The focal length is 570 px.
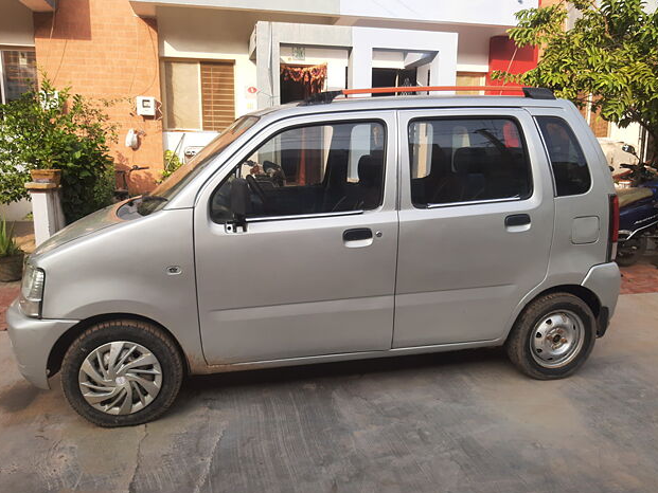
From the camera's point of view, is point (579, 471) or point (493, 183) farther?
point (493, 183)

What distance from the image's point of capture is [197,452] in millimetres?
3344

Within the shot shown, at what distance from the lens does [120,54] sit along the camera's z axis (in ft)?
34.1

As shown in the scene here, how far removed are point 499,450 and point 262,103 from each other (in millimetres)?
7377

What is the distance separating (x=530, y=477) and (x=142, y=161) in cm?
960

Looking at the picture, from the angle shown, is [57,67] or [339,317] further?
[57,67]

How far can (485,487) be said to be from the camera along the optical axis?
299 centimetres

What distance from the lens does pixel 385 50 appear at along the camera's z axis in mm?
9802

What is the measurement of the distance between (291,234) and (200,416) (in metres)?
1.37

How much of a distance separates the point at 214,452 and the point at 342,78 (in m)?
7.74

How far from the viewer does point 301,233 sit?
11.6ft

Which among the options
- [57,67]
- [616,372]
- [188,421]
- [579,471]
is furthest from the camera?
[57,67]

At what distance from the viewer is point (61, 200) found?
752cm

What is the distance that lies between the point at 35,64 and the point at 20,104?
3128 mm

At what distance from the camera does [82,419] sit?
3734 millimetres

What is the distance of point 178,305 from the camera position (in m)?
3.47

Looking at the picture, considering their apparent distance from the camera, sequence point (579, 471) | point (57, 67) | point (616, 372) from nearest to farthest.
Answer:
point (579, 471) → point (616, 372) → point (57, 67)

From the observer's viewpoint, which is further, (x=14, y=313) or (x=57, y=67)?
(x=57, y=67)

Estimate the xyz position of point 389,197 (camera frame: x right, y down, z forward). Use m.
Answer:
(0.39, -0.32, 3.68)

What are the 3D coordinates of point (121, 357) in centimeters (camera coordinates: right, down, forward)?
(-127, 67, 346)

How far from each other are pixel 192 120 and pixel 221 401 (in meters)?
8.37

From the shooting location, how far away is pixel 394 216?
367cm

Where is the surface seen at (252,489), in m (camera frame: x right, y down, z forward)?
(-0.40, 1.28, 2.99)
